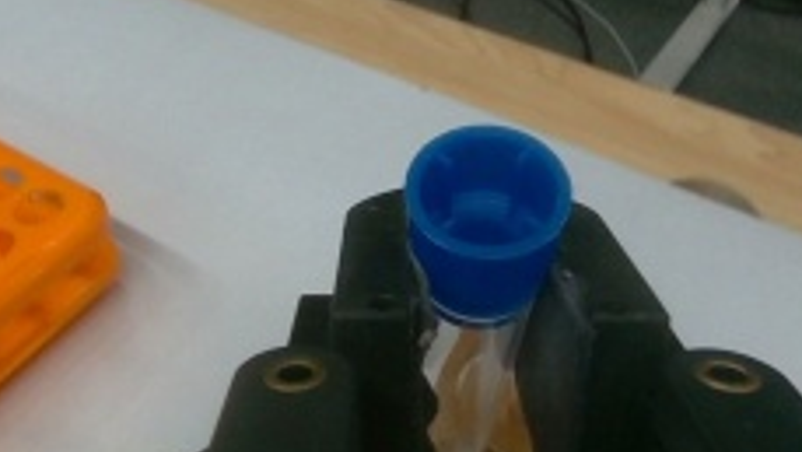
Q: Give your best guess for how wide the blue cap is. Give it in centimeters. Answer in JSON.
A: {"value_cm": 1.7}
